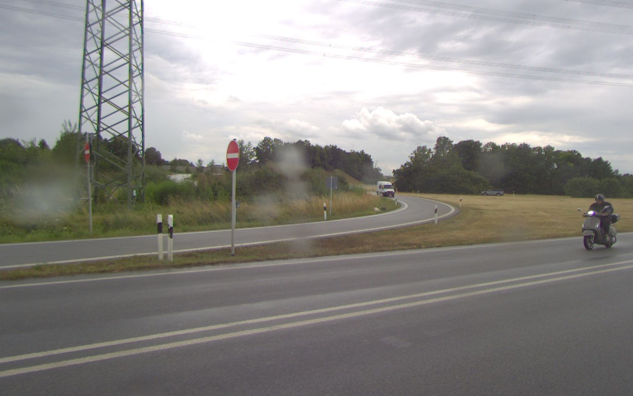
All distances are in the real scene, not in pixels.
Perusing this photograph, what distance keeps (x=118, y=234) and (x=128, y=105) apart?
11.3 m

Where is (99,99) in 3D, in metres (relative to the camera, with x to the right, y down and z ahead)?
(-12.02, -5.23, 23.12)

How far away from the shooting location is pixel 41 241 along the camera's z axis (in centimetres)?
1237

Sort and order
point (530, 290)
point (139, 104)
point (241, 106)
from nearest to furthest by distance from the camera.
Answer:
1. point (530, 290)
2. point (241, 106)
3. point (139, 104)

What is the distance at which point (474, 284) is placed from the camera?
7218mm

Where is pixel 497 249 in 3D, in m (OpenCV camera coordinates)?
(5.04, 1.39, 11.75)

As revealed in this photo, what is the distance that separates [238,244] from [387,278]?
5.64m

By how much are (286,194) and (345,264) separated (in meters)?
26.6

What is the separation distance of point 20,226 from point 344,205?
24746mm

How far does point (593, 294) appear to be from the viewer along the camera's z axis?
672 centimetres

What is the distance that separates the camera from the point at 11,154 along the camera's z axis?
4622cm

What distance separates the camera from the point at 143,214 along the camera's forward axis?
67.8ft

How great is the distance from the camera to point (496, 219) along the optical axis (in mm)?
25667

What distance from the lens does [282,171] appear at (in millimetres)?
38593

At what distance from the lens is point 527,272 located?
8465 mm

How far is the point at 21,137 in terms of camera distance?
188 feet

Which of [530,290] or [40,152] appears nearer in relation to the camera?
[530,290]

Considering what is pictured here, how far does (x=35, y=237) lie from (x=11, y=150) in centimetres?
4141

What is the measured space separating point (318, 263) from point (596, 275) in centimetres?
552

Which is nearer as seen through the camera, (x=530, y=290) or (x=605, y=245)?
(x=530, y=290)

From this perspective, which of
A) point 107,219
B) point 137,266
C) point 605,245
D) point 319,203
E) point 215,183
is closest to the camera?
point 137,266

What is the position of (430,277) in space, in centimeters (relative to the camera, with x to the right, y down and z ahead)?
(214, 143, 791)

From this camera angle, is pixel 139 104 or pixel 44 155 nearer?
pixel 139 104
